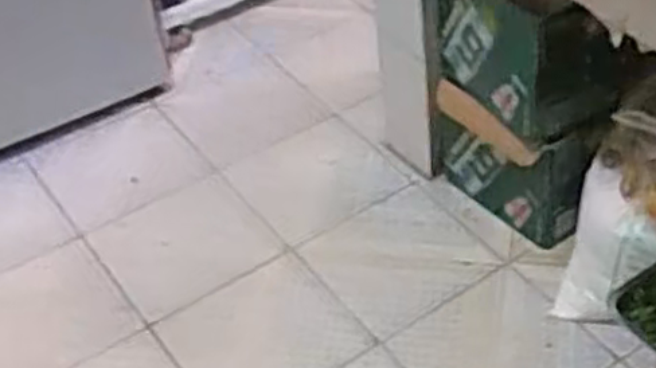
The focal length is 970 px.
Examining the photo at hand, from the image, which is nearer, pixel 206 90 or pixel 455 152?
pixel 455 152

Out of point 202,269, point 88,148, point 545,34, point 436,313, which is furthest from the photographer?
point 88,148

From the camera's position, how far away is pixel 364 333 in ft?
5.80

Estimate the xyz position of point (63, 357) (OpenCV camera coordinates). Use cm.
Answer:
(-47.7, 32.0, 186.4)

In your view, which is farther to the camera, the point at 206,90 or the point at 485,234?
the point at 206,90

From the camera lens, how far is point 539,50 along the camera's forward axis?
1.50 metres

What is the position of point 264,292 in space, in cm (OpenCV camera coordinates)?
(-11.8, 20.5, 187.1)

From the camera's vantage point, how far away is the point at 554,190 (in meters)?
1.76

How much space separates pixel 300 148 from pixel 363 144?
0.15 metres

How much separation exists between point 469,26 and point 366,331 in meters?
0.58

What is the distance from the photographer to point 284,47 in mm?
2530

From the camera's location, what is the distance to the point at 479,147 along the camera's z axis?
1.85 m

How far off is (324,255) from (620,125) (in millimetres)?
641

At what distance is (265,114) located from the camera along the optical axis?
235.9cm

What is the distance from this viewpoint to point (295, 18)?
2.54 metres

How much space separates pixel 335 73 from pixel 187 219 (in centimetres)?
64.2

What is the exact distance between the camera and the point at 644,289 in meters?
1.45

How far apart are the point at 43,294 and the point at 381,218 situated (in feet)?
2.19

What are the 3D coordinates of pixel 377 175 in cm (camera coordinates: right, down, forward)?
(10.5, -1.9, 205.9)

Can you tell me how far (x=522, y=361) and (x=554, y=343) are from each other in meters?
0.07

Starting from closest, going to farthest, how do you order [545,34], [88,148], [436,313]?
[545,34]
[436,313]
[88,148]

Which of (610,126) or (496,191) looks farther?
(496,191)

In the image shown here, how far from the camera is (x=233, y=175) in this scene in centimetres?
215.7
